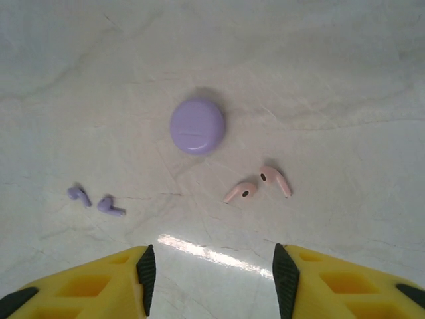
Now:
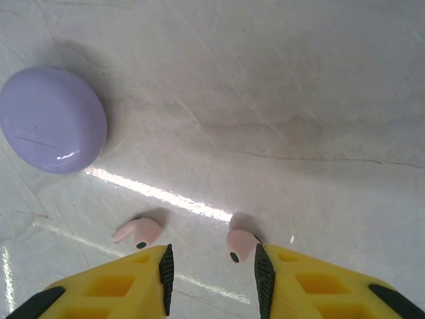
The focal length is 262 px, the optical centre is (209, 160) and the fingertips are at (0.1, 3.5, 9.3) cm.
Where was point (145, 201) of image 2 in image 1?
[244, 172]
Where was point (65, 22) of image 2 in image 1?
[202, 78]
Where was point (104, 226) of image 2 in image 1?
[217, 195]
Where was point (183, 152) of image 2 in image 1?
[267, 135]
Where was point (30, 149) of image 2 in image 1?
[185, 140]
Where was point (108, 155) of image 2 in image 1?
[223, 144]
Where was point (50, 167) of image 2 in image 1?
[193, 150]
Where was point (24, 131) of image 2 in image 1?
[184, 129]
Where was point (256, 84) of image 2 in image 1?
[305, 90]
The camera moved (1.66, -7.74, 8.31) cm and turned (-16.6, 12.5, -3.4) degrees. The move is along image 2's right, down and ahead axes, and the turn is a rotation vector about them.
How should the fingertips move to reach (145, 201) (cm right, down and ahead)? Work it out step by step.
In image 1: (244, 172)
Lens distortion: small
With the camera's turn undone = (244, 172) rotated by (16.6, -12.5, 3.4) degrees = (188, 95)
Parallax in y = 95 - 201 = -106 px
Pixels from centre = 95 - 160 = -65 px
Depth = (focal length * move down - pixels from centre * move ahead) / parallax = (262 * (-7.74) - (-65) * 8.31) / (-106) = (-2027.88 - (-540.15)) / (-106) = -1487.73 / (-106) = 14.0 cm
Right of the camera = (x - centre x) * depth / focal length = (145 - 209) * 14.0 / 262 = -3.4 cm
Down from the camera = (y - centre y) * depth / focal length = (201 - 160) * 14.0 / 262 = 2.2 cm
From the fingertips = (right, down, depth) - fingertips = (-3.4, 2.2, 14.0) - (0.1, 3.5, 9.3) = (-3.5, -1.3, 4.7) cm
Between the fingers? no
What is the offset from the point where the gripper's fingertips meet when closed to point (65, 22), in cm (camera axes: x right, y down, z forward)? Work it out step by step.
In image 1: (202, 78)
Lens distortion: small
With the camera's turn undone = (202, 78) rotated by (16.6, -12.5, 3.4) degrees = (146, -23)
Parallax in x = 146 - 65 = 81 px
Pixels from centre = 146 - 209 = -63 px
Depth = (focal length * move right - pixels from centre * move ahead) / parallax = (262 * 1.66 - (-63) * 8.31) / 81 = (434.92 - (-523.53)) / 81 = 958.45 / 81 = 11.8 cm
Right of the camera = (x - centre x) * depth / focal length = (65 - 209) * 11.8 / 262 = -6.5 cm
Down from the camera = (y - centre y) * depth / focal length = (22 - 160) * 11.8 / 262 = -6.2 cm
From the fingertips = (right, down, depth) - fingertips = (-6.5, -6.2, 11.8) - (0.1, 3.5, 9.3) = (-6.6, -9.7, 2.5) cm
Between the fingers? no
